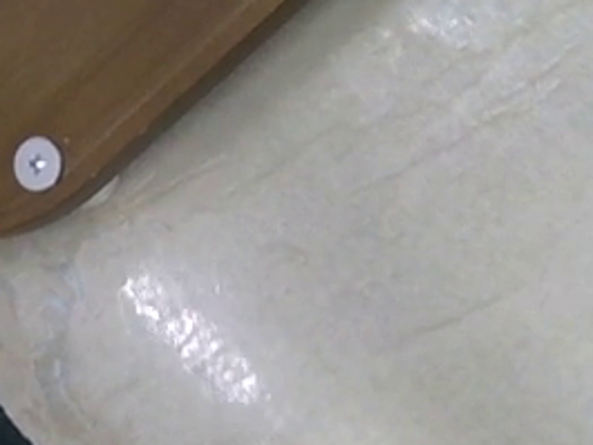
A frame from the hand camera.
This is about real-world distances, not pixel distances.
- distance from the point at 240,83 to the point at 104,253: 5.1 centimeters
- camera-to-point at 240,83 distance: 21.9 centimeters
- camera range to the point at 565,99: 20.2 centimeters
